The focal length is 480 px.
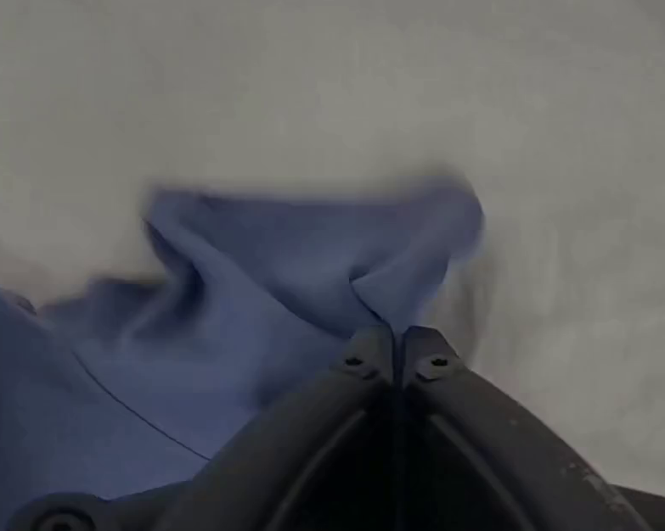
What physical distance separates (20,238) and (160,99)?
127 millimetres

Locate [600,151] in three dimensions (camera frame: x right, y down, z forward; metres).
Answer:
(0.160, -0.062, 0.251)

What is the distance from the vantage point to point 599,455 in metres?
0.185

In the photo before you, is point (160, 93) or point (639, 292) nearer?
point (639, 292)

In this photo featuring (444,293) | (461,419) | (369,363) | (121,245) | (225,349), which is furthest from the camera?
(121,245)

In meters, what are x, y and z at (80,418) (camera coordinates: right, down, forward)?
(-0.108, 0.072, 0.191)

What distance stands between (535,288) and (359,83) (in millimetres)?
169

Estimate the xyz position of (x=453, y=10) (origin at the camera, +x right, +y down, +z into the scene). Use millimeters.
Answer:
(91, -194, 324)

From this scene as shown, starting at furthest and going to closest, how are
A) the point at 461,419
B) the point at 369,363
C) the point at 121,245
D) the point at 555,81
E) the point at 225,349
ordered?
the point at 555,81 → the point at 121,245 → the point at 225,349 → the point at 369,363 → the point at 461,419

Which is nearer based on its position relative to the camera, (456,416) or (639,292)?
(456,416)

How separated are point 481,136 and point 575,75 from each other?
3.72 inches

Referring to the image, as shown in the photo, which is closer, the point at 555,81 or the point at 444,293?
the point at 444,293

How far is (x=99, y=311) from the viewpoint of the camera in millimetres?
215

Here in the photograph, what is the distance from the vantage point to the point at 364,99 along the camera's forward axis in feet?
0.935

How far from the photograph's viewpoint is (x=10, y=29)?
355 millimetres

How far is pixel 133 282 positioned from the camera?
0.235 m

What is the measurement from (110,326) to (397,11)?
293mm

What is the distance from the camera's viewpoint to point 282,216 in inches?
8.94

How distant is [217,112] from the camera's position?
0.944 ft

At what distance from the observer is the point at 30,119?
11.64 inches

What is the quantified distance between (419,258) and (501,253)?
5.3 centimetres

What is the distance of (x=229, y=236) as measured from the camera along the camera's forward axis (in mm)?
221

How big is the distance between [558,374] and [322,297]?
0.362 ft
